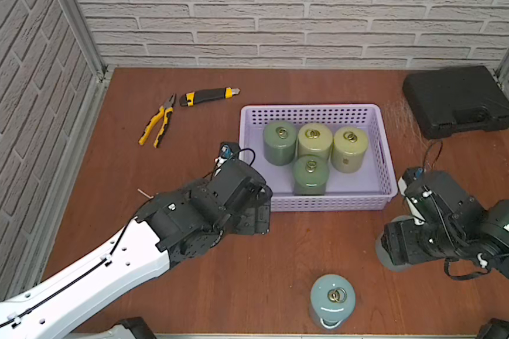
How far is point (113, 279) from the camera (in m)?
0.461
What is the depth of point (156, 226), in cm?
50.9
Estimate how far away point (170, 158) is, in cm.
106.0
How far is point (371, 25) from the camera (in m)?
1.154
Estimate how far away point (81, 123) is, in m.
1.158
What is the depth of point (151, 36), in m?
1.182
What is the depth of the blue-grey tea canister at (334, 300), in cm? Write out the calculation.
Physical span ≈ 8.1 cm
Endpoints: (311, 300), (357, 300)
Span in pixels = 357 - 311 = 46 px
Focal length ≈ 420 px
Distance from the camera = focal length × physical span / span in pixels = 420 × 8.1 / 46 = 74.0 cm
